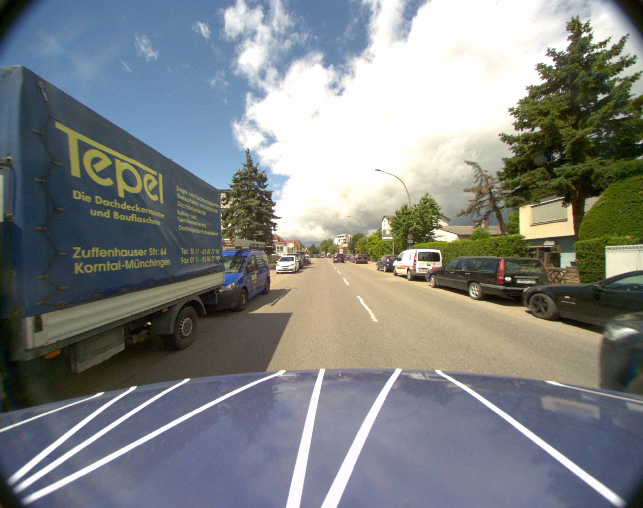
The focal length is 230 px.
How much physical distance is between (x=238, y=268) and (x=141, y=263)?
5320mm

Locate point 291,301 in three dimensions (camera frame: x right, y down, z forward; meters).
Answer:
(-1.13, 1.62, 8.15)

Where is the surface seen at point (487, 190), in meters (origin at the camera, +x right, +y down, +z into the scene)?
(9.91, -3.98, 13.57)

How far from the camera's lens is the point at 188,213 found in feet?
12.7

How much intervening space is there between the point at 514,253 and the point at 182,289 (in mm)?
12522

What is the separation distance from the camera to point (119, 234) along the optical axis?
248 cm

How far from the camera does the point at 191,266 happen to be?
3927mm

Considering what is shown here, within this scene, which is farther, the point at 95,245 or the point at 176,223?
the point at 176,223

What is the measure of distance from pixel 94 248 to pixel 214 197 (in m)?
2.93

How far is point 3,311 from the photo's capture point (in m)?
1.60

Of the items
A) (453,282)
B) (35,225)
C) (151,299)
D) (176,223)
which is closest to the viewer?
(35,225)

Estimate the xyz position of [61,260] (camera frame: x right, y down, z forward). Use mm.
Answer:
(-2238, 30, 1932)

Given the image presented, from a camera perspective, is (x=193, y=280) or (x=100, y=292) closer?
(x=100, y=292)

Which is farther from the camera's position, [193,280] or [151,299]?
[193,280]

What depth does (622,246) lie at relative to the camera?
642 centimetres

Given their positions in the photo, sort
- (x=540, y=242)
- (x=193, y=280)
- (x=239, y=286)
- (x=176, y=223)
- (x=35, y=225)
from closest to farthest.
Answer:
(x=35, y=225) < (x=176, y=223) < (x=193, y=280) < (x=239, y=286) < (x=540, y=242)

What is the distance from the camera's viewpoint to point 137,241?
106 inches

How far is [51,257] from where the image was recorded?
1.87 meters

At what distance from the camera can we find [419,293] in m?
9.31

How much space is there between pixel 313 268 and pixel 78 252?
23.1m

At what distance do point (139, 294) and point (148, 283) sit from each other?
179mm

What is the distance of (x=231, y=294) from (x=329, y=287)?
615cm

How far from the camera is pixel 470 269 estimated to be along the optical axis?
8224 millimetres
